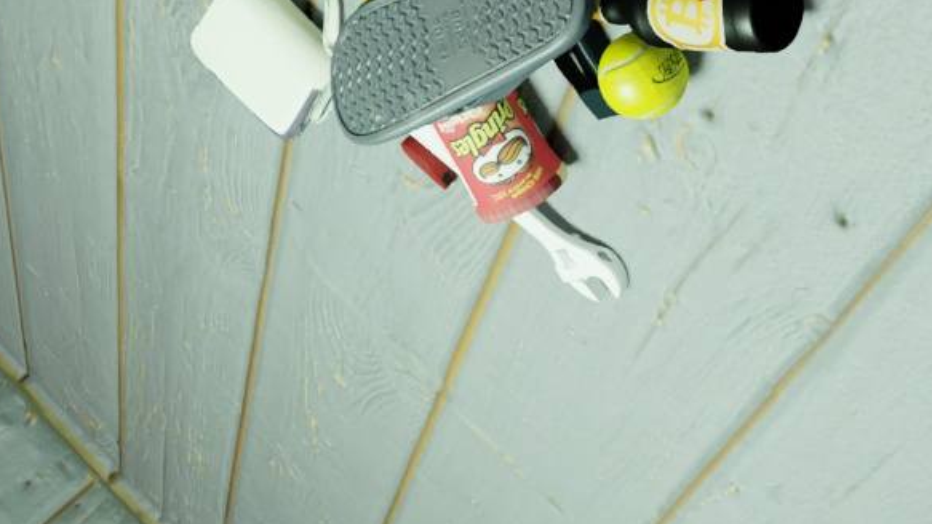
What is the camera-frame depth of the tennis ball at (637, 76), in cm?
107.4
